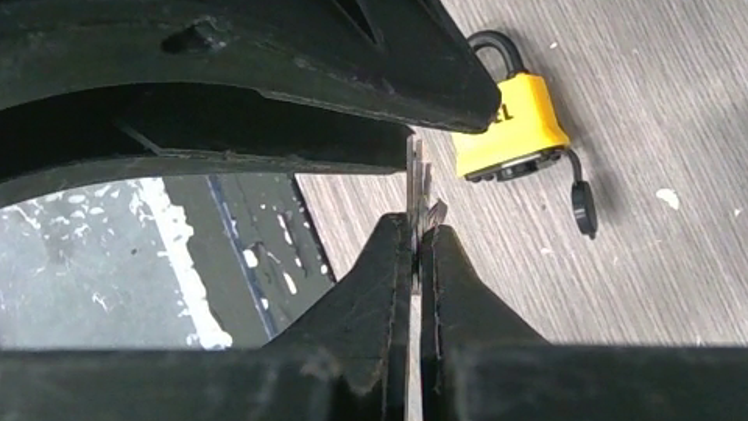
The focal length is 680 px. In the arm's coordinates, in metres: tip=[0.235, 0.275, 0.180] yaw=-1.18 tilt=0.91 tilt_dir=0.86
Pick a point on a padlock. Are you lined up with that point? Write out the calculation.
Padlock: at (524, 142)
Going straight down, the gripper lands at: (620, 162)
Gap right in the image: about -0.034 m
Gap up in the image: about 0.009 m
Image right, in the arm's axes = (cos(yaw), sin(yaw)) = (cos(-1.18), sin(-1.18)) = (0.381, -0.925)
Image up, in the arm's axes = (-sin(yaw), cos(yaw)) = (0.925, 0.381)
Move = gap right * image right + gap up * image up = -0.034 * (0.381, -0.925) + 0.009 * (0.925, 0.381) = (-0.005, 0.035) m
Target = tip + move = (0.235, 0.275) + (-0.005, 0.035) = (0.230, 0.310) m
Length of the move = sqrt((-0.005)^2 + 0.035^2) = 0.035 m
Lined up (within 0.02 m)? 0.035 >= 0.02, so no
